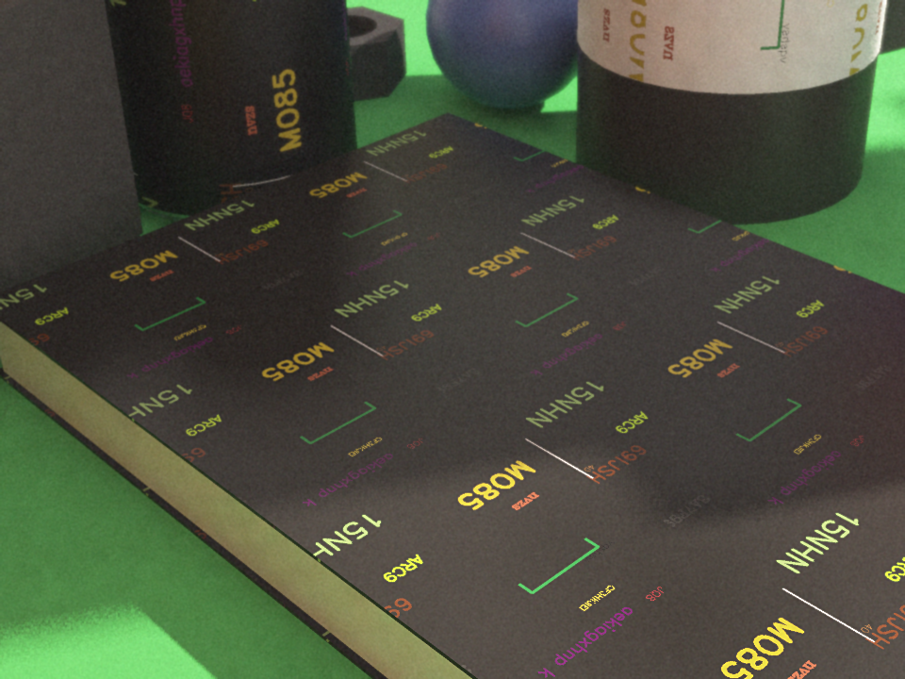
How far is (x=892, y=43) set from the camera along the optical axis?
507 mm

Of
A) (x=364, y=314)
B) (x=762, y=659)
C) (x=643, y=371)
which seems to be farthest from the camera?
(x=364, y=314)

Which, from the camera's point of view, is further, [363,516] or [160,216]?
[160,216]

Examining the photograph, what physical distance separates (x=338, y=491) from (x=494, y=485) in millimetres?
30

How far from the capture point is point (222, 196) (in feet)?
1.311

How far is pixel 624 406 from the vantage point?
29.0 cm

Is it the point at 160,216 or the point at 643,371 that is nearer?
the point at 643,371

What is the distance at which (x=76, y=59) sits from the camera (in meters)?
0.364

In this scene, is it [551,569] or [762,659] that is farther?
[551,569]

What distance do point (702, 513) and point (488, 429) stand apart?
48 mm

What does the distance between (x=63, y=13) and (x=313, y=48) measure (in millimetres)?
69

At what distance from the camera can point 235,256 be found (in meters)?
0.350

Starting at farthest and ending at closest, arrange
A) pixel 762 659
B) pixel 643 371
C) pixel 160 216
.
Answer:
pixel 160 216
pixel 643 371
pixel 762 659

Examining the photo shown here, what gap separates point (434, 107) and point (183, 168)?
112mm

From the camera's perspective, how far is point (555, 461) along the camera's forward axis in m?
0.275

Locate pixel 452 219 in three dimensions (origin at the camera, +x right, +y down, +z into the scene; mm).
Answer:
(0, -31, 363)

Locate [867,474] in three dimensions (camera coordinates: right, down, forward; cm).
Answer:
(8.0, 2.6, 26.8)

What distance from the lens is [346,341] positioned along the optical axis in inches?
12.37

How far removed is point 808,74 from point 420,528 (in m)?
0.190

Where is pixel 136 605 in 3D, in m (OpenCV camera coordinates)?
(-0.062, 0.052, 0.274)

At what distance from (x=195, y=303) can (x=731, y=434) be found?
0.130 metres

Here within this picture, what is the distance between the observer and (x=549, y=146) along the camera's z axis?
0.449 m

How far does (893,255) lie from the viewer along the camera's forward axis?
382mm
